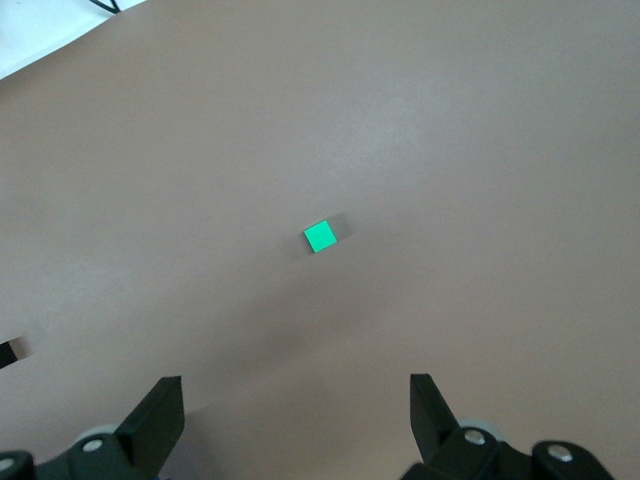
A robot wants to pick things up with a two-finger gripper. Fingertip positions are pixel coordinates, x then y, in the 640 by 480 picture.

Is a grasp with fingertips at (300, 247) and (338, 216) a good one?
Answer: Yes

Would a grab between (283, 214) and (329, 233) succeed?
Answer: No

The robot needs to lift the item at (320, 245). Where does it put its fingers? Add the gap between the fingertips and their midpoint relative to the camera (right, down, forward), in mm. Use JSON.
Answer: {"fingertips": [[304, 243], [338, 225]], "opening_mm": 56, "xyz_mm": [-2, -10, 573]}

